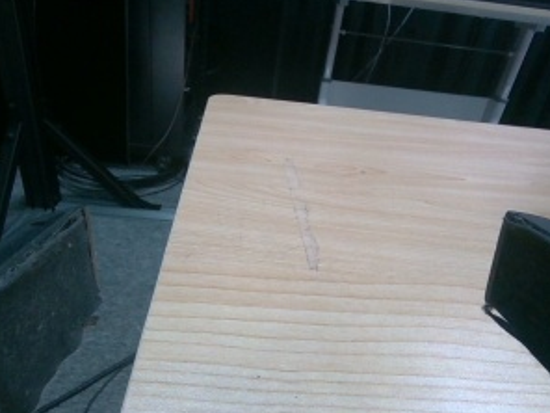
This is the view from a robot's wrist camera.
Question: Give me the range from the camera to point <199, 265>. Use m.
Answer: Its depth is about 0.221m.

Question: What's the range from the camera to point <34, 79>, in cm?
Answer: 95.7cm from the camera.

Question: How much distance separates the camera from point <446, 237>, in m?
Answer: About 0.283m.

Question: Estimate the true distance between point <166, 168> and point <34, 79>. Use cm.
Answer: ~56.1cm

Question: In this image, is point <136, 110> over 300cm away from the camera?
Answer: No

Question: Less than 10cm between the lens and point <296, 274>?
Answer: No

